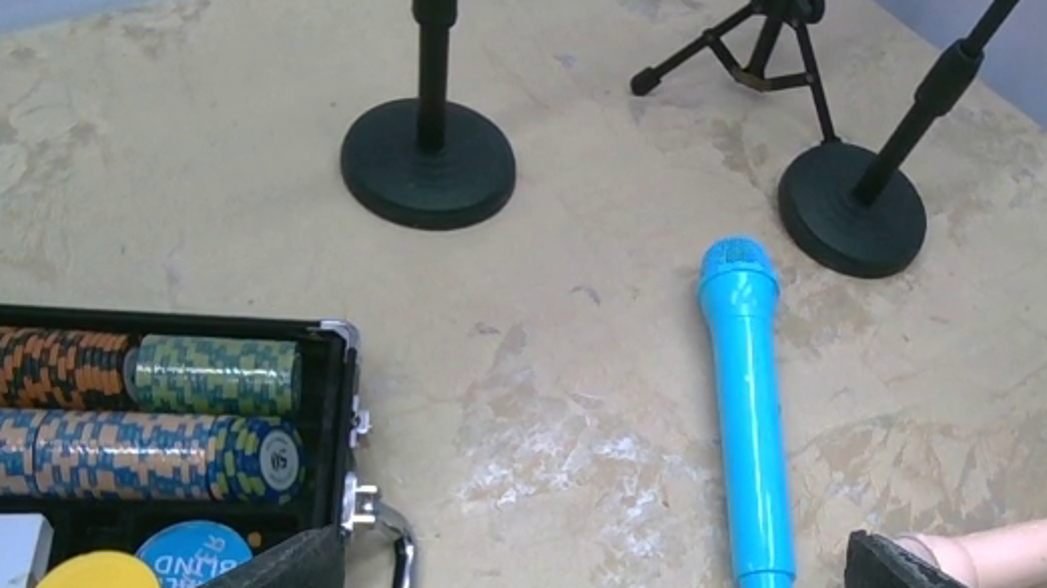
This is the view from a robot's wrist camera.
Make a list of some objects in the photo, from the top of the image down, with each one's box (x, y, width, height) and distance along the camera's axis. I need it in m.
black round-base stand: [341, 98, 174, 133]; 0.540 m
black round-base stand: [778, 142, 149, 137]; 0.593 m
poker chip: [128, 335, 173, 80]; 0.388 m

